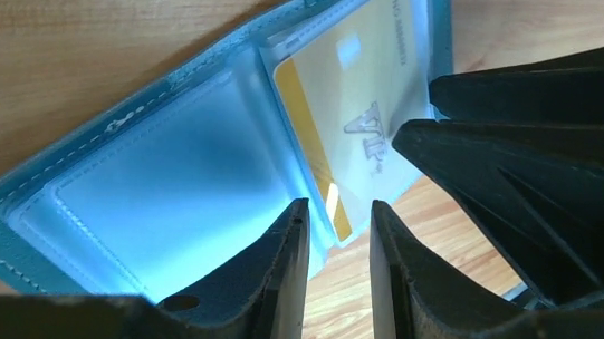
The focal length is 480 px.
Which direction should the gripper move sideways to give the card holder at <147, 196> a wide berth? right
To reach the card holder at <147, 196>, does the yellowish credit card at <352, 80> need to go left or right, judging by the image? left
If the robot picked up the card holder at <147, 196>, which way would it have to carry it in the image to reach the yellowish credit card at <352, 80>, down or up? up
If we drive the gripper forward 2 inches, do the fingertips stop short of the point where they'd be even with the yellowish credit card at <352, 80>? Nope.
